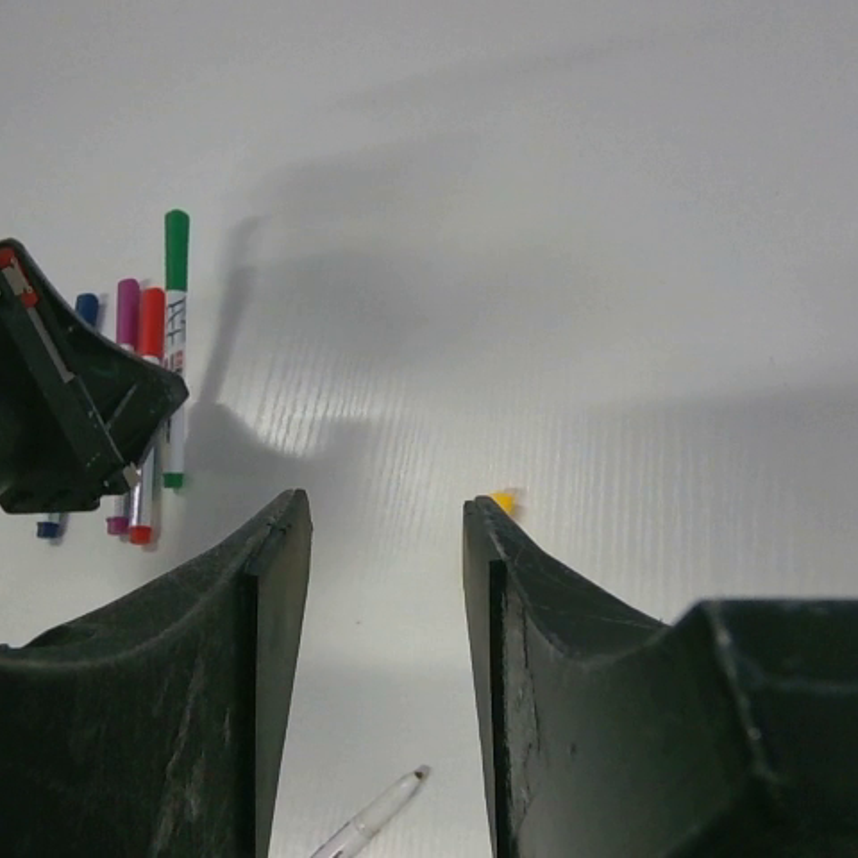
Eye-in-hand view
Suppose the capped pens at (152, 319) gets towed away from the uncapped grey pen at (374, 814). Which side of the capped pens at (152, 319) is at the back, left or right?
right
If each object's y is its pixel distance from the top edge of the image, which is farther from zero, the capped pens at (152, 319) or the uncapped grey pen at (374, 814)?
the uncapped grey pen
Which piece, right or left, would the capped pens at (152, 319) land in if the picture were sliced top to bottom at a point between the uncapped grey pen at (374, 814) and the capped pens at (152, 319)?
left
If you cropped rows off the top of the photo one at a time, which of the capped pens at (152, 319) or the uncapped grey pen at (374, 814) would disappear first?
the capped pens
